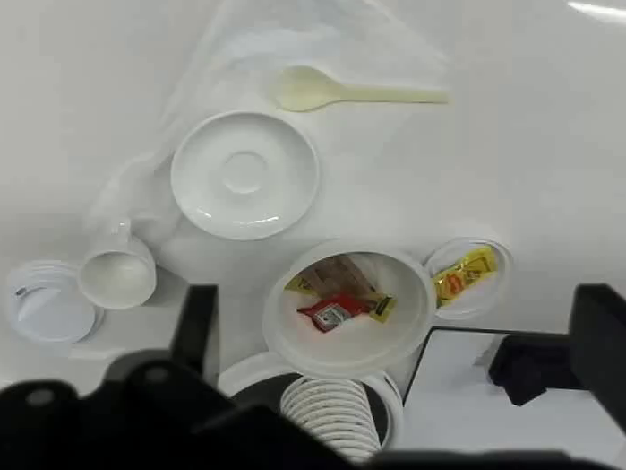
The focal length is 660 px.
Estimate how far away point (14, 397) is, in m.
0.11
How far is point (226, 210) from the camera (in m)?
0.55
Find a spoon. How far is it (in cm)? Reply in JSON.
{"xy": [310, 89], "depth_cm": 50.9}
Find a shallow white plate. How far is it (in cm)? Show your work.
Position in the image: (246, 168)
Edge pixels: (171, 176), (319, 176)
Size in pixels = 319 - 171 = 148 px
Real size ≈ 12.0 cm
Distance = focal length * real size / size in pixels = 660 * 12.0 / 148 = 53.5 cm
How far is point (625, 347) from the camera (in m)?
0.13
